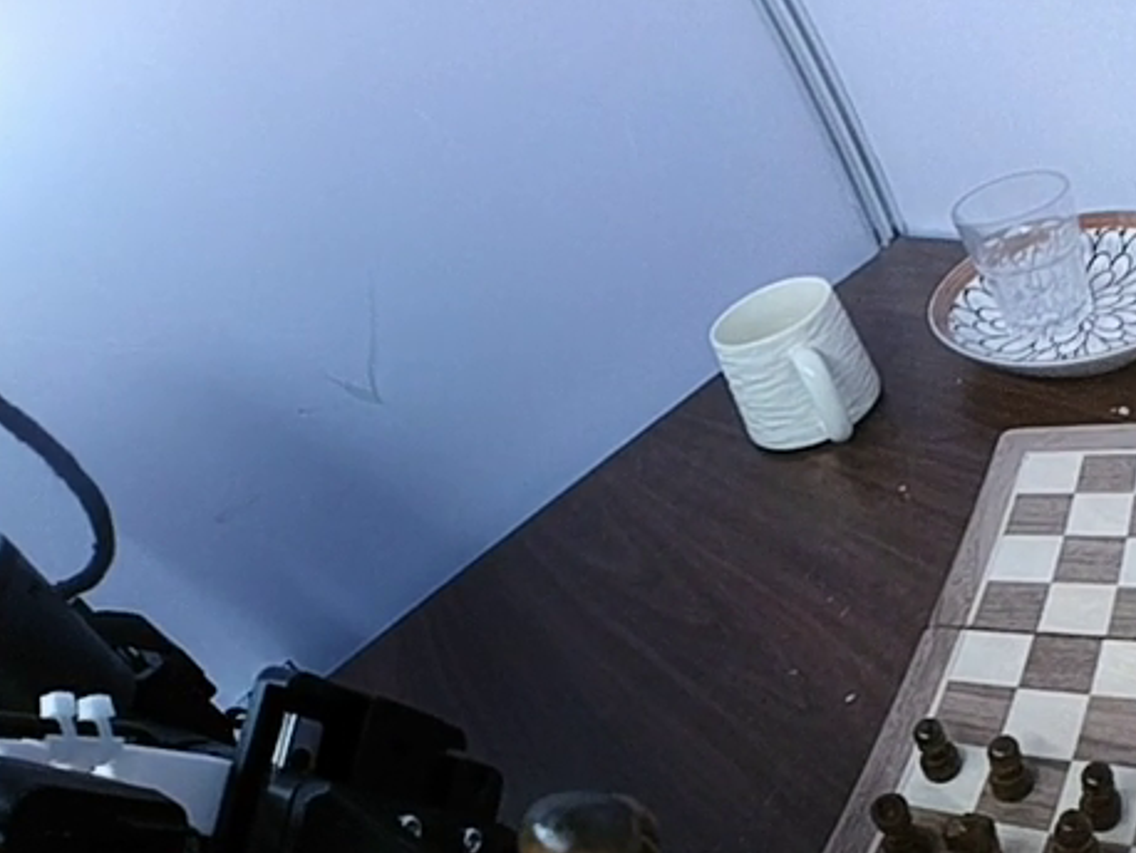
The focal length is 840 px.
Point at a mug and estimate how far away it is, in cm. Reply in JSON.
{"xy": [797, 365], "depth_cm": 49.2}
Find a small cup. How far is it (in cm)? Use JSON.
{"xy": [1018, 224], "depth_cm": 43.5}
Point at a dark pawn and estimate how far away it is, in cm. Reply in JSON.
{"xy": [941, 757], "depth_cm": 28.4}
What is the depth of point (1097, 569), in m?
0.314
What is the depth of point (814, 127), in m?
0.744
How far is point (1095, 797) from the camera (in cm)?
22.7
